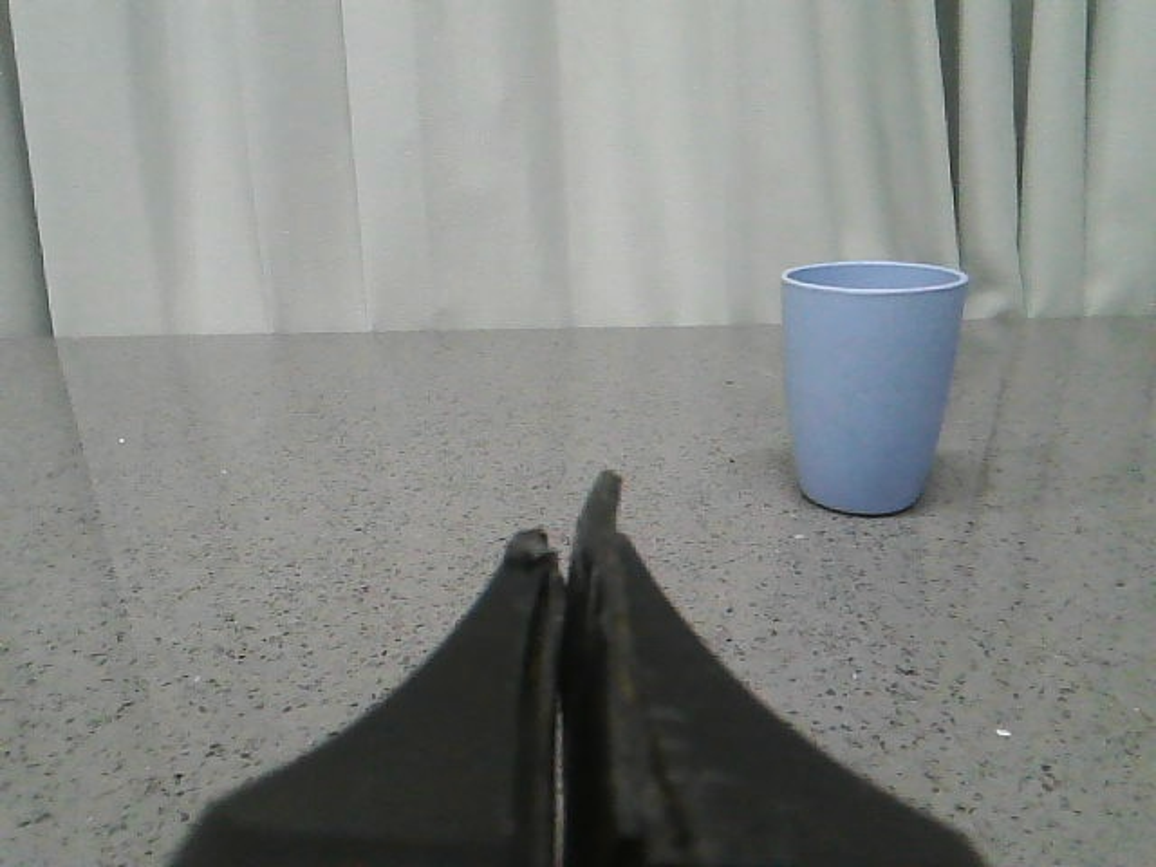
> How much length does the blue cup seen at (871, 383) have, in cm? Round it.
Roughly 12 centimeters
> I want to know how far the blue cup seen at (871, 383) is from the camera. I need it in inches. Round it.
Roughly 15 inches
